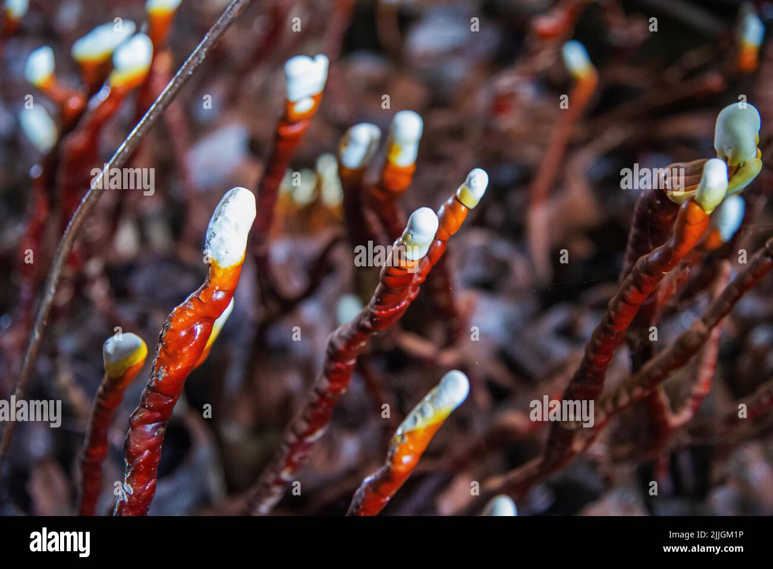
Is the slender stalk at (x=361, y=333) nearer to the camera than the white rounded cap at (x=231, y=227), or the other way round?
Answer:
the white rounded cap
Does the slender stalk at (x=361, y=333) stretch wider than 2 cm?
Answer:
no
How wide is the white rounded cap at (x=231, y=227), so I know how far to open the claw?
Answer:
roughly 1.0 cm
